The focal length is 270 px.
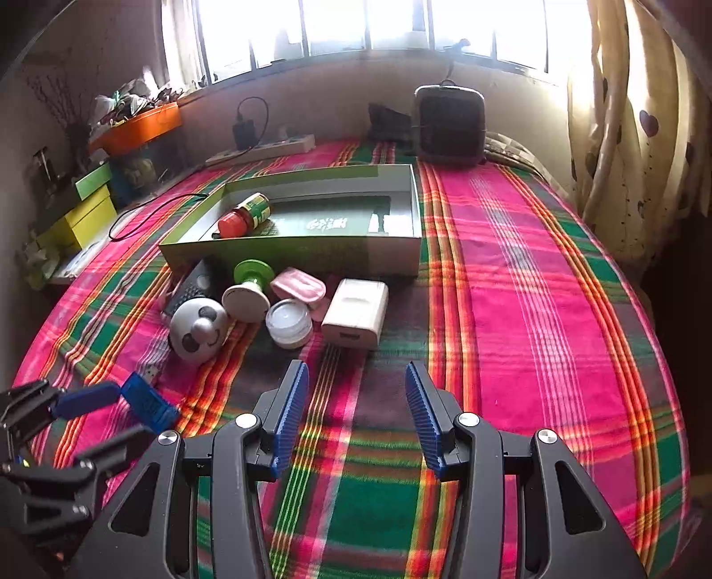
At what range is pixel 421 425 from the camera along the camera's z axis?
0.288 feet

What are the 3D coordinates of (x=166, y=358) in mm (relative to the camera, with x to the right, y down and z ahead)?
(-138, 43, 165)

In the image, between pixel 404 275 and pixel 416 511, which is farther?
pixel 404 275

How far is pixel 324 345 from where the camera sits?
166 mm

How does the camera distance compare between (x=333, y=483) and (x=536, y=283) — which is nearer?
(x=333, y=483)

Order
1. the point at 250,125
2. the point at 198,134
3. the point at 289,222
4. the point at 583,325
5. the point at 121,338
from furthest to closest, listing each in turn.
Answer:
the point at 198,134 → the point at 250,125 → the point at 289,222 → the point at 121,338 → the point at 583,325

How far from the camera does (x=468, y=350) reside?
152 millimetres

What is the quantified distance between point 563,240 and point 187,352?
0.353 metres

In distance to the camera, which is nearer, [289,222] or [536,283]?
[536,283]

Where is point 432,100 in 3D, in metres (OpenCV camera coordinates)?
(0.117, -0.299, 0.321)

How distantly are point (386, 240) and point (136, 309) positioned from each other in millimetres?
243

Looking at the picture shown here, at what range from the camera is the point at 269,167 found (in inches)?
17.39

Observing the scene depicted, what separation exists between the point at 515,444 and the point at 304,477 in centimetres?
9.6

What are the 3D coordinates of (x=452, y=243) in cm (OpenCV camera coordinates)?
(8.6, -4.9, 22.7)

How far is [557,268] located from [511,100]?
1.615 feet

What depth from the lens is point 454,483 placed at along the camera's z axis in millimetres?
101

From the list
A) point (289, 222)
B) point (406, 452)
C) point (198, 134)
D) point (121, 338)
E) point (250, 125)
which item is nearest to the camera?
point (406, 452)

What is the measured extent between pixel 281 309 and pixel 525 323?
0.531 ft

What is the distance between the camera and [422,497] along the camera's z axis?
0.098 meters

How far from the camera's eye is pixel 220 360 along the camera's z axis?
16.2cm

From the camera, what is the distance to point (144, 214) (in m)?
0.400

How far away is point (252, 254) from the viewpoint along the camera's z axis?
207mm

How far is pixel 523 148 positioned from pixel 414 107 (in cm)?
26.5
